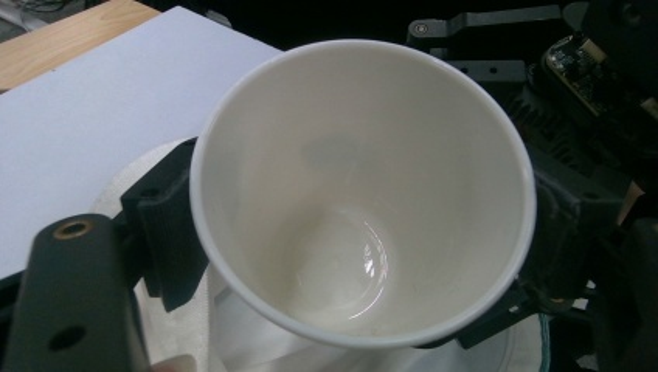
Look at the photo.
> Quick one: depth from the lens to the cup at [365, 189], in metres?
Approximately 0.135 m.
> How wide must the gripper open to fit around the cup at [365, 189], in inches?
I'd say 3.1 in.
